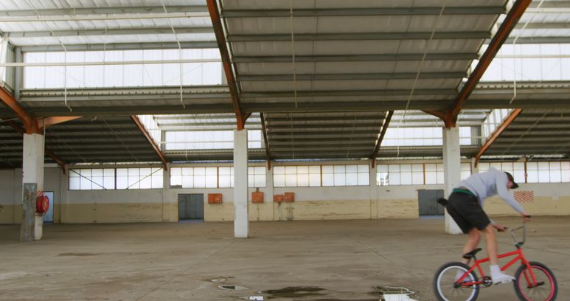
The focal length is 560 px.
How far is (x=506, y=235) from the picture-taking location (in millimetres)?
20680

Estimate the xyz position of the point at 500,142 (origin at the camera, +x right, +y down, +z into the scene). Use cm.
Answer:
(1306, -51, 3397)

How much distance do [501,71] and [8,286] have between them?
22348 mm

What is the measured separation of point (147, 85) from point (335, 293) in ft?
60.1

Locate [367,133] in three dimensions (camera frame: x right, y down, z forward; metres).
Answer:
(4.57, -0.96, 31.06)

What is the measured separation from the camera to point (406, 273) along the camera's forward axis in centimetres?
1031

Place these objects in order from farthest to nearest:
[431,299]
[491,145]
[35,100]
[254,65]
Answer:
[491,145] → [35,100] → [254,65] → [431,299]

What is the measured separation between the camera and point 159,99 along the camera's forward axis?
2259 centimetres

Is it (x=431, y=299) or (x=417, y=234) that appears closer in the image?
(x=431, y=299)

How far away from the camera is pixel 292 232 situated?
81.2 feet

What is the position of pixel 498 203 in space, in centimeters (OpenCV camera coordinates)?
(1433, 354, 3760)

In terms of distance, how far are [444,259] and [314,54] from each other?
8.27 metres

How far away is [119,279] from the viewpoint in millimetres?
10160

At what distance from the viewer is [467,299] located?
681 cm

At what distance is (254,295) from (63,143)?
93.4ft

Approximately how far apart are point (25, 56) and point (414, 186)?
24988mm

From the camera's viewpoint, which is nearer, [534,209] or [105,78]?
[105,78]

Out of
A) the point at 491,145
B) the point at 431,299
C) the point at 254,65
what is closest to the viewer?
the point at 431,299

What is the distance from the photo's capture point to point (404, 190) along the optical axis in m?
37.9

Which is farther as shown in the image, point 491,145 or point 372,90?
point 491,145

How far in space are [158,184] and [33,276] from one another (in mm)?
27682

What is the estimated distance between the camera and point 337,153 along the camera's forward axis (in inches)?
1410

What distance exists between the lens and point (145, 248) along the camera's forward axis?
17.7 metres
